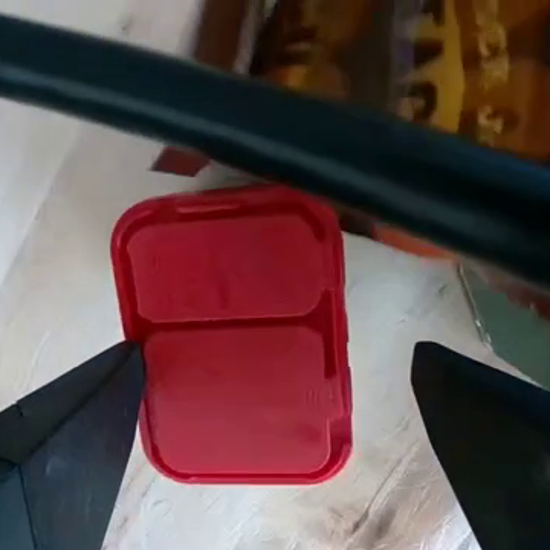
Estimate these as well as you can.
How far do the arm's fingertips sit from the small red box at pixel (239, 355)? approximately 9 millimetres
